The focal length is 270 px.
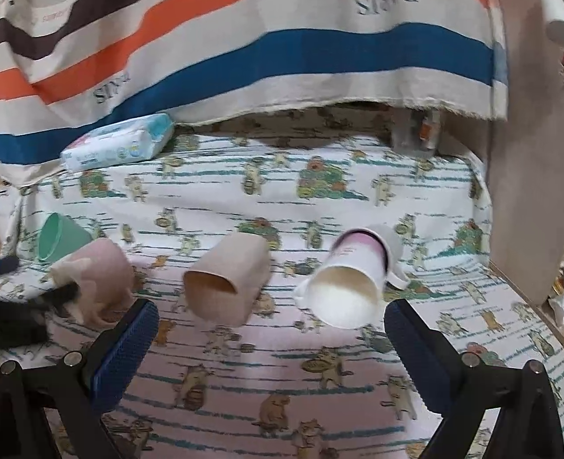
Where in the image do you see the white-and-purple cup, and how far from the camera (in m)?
(354,281), 0.293 m

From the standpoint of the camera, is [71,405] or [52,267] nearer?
[71,405]

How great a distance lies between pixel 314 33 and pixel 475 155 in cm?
34.4

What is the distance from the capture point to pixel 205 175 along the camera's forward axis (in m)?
0.39

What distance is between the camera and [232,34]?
0.33 m

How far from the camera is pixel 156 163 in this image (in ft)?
1.28

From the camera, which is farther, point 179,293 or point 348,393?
point 179,293

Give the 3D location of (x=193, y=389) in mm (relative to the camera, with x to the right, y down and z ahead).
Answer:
(-77, 143, 204)

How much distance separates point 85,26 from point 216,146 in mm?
371

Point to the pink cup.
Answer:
(98, 277)

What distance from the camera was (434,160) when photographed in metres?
0.39

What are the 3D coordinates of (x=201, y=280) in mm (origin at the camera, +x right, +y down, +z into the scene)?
(-86, 56, 282)

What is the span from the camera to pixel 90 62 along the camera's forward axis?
351 millimetres

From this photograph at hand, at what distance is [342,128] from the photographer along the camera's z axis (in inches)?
19.52

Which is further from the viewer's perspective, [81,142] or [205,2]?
[81,142]

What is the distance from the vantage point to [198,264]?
27.5 centimetres

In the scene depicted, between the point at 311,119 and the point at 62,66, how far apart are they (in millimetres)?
519

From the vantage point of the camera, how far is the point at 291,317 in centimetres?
29.7

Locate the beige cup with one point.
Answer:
(227, 279)

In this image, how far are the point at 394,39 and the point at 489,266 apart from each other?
396 mm
